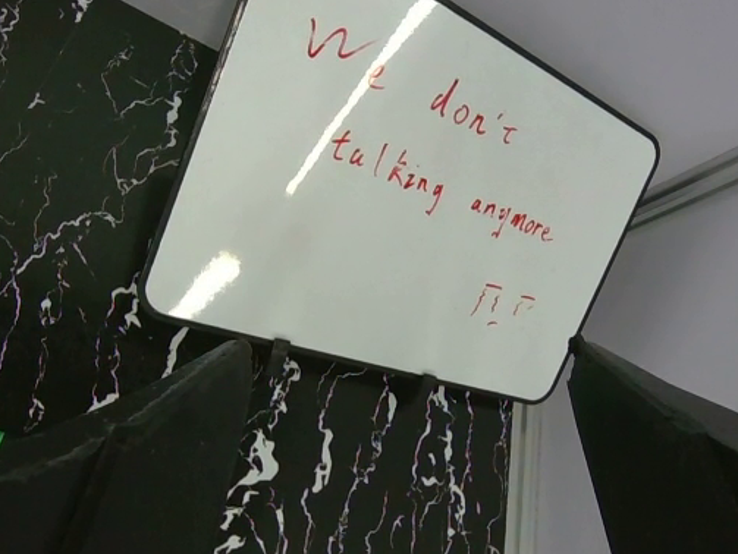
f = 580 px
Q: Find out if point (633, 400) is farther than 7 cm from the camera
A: yes
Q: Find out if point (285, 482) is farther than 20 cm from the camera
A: yes
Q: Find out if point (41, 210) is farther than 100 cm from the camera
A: no
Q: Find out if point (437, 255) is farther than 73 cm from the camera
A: no
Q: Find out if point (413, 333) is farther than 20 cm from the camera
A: yes
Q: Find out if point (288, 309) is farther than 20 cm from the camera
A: yes
